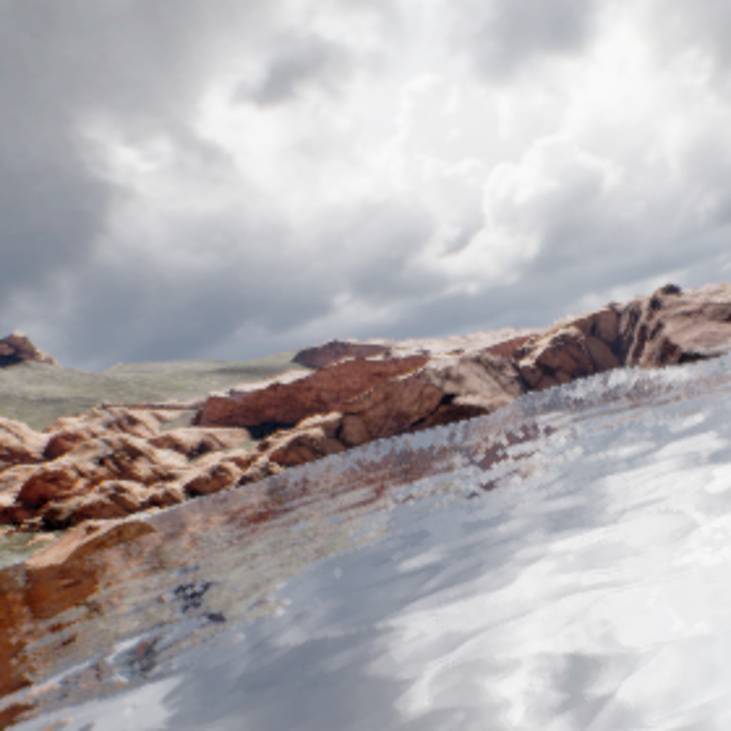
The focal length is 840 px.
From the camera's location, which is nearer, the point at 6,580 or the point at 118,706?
the point at 118,706

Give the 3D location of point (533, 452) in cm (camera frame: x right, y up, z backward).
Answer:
(1250, -647, -6112)

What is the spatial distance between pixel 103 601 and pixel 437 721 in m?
35.2

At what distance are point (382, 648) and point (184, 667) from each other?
350 inches

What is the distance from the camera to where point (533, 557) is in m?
31.8

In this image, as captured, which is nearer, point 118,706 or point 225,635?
point 118,706

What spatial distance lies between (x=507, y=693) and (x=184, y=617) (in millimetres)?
23309

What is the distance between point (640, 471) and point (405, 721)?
26916mm

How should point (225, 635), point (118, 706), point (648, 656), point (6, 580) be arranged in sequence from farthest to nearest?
point (6, 580) → point (225, 635) → point (118, 706) → point (648, 656)

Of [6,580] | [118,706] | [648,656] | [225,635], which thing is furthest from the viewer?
[6,580]

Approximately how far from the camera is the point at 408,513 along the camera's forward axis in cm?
5043

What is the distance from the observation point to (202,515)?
8142 cm

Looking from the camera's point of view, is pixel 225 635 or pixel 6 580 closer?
pixel 225 635

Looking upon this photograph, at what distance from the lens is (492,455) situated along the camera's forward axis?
66.4m

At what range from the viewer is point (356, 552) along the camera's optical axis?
1692 inches

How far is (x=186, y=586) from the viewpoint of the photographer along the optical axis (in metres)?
47.3

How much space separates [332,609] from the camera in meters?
32.9

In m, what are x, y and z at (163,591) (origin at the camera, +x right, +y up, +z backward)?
(-11.01, -12.66, -47.69)

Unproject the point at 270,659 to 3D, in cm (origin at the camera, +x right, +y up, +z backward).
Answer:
(-330, -1018, -2875)

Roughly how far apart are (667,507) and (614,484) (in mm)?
8046

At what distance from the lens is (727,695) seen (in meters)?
15.9

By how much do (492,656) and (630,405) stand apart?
56061 mm

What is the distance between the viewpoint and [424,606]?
29311 mm
